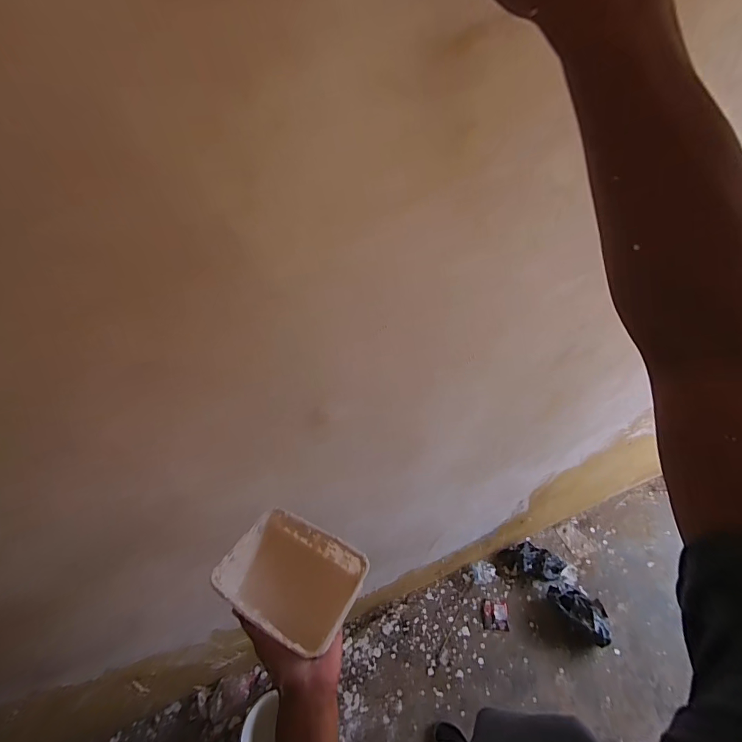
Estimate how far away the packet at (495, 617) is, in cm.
129.1
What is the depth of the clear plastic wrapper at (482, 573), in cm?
136.7
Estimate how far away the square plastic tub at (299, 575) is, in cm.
44.7
